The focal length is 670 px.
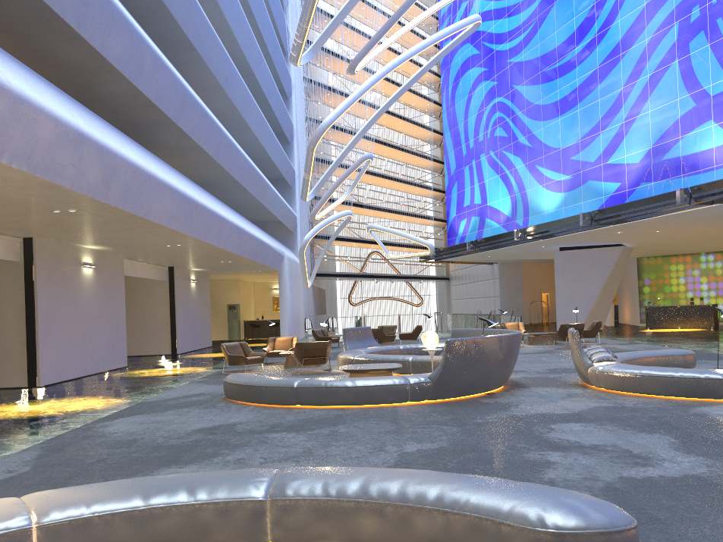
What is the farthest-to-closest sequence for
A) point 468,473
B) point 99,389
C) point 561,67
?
point 561,67 > point 99,389 > point 468,473

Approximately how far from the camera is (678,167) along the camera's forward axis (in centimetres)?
2259

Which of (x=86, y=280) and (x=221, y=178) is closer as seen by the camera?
(x=86, y=280)

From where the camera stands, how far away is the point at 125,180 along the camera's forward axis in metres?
11.8

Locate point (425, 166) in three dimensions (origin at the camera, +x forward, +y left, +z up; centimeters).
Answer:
(6070, -578, 936)

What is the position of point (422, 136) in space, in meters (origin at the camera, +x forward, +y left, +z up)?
(60.53, -5.42, 11.96)

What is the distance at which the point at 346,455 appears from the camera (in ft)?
22.4

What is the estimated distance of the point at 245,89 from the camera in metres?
23.4

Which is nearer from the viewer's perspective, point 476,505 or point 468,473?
point 476,505

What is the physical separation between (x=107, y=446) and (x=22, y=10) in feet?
25.9

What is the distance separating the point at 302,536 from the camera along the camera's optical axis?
412cm

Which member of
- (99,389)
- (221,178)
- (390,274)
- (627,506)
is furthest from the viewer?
(390,274)

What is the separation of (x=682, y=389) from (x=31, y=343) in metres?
13.4

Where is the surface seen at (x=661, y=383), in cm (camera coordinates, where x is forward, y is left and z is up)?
(983, -442, -167)

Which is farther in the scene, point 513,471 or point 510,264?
point 510,264

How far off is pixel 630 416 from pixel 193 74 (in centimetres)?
1792

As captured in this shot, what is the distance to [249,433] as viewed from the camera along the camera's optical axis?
27.4 ft

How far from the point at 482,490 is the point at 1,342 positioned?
573 inches

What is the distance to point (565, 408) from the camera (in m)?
9.25

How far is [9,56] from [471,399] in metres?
8.07

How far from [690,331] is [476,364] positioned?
2147cm

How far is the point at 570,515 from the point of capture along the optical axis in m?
3.40

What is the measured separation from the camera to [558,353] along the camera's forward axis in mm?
19093
